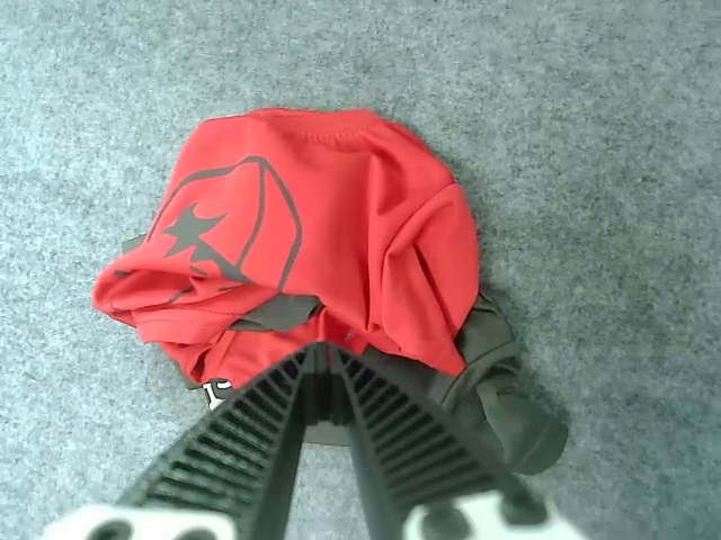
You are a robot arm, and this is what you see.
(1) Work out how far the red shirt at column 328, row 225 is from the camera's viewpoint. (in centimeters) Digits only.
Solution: 23.5
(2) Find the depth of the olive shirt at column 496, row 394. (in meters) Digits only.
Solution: 0.261
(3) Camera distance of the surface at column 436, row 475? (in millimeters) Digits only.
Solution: 83
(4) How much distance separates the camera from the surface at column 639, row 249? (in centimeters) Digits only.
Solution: 28.7
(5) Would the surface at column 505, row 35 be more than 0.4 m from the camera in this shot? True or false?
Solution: false
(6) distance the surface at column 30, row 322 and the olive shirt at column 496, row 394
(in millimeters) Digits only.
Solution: 287
